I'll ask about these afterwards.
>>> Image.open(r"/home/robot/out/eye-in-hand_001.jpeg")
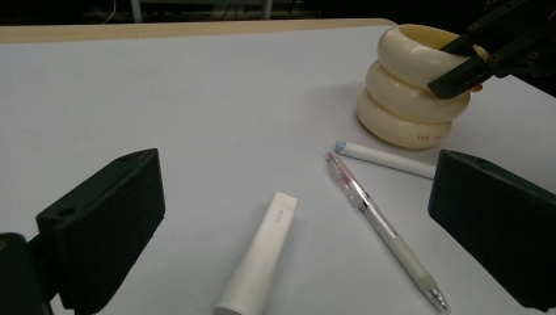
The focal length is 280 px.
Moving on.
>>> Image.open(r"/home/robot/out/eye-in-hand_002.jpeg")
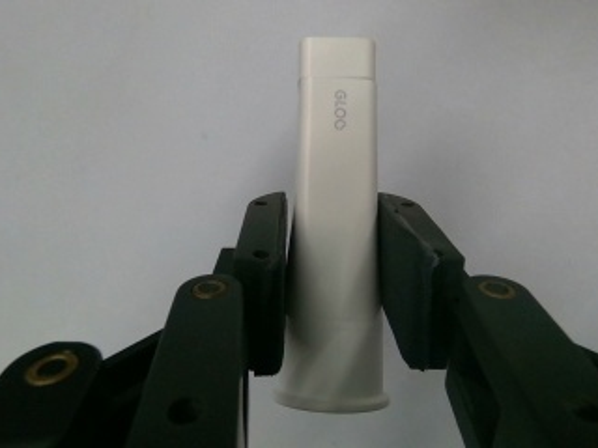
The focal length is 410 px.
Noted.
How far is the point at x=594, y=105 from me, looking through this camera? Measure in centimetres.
14.5
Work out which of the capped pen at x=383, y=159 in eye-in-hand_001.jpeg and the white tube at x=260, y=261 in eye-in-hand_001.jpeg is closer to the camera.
white tube
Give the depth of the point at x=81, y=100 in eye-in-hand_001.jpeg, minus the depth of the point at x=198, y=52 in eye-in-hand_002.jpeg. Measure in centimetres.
6.6
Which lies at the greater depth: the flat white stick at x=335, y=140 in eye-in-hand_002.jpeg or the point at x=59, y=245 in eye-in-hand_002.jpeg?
point at x=59, y=245 in eye-in-hand_002.jpeg
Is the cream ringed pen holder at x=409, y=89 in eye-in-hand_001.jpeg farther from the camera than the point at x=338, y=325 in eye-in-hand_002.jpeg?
Yes
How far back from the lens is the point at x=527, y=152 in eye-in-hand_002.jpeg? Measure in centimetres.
14.9
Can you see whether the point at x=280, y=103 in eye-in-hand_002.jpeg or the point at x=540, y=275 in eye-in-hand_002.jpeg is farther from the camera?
point at x=280, y=103 in eye-in-hand_002.jpeg
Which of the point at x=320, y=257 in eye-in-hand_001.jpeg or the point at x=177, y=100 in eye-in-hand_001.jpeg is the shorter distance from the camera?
point at x=320, y=257 in eye-in-hand_001.jpeg
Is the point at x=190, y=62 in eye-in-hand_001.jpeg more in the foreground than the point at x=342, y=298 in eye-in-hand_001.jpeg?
No
